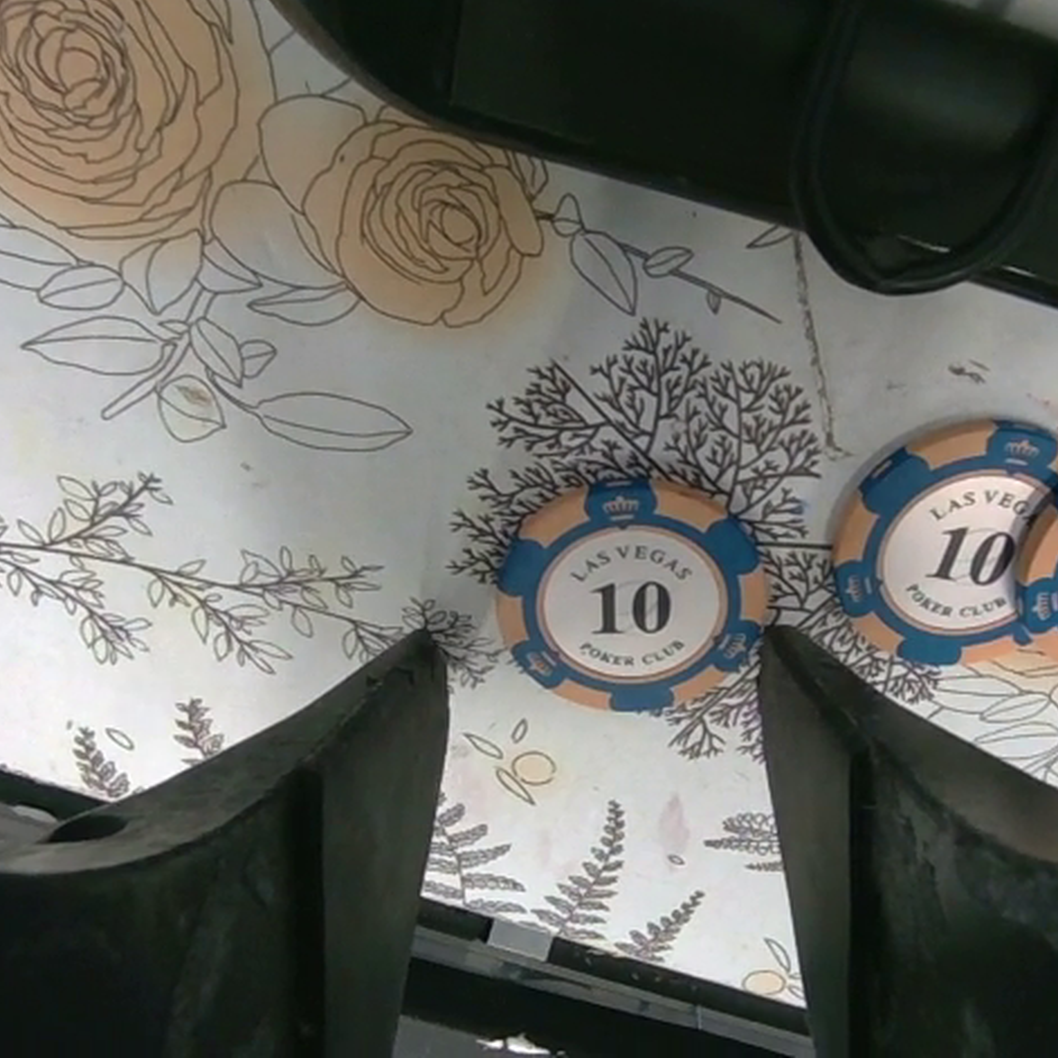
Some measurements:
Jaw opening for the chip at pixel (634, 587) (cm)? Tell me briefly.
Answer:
Maybe 4.0 cm.
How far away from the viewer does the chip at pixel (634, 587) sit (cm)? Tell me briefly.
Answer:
Looks like 14.4 cm.
